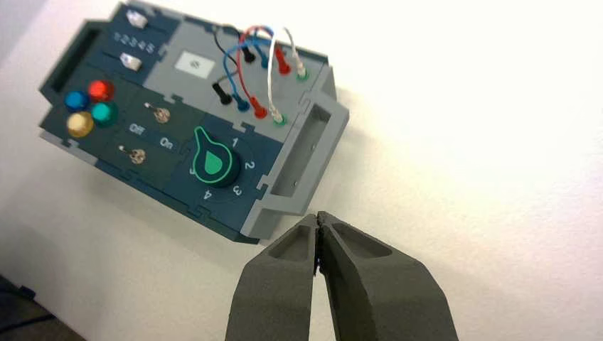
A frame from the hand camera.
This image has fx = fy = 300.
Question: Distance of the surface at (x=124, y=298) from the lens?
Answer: 38.5 cm

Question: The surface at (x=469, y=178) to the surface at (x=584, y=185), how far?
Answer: 11.3 cm

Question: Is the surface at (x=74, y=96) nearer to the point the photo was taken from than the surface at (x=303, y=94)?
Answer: no

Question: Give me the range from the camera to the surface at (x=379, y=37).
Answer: 42.1 cm

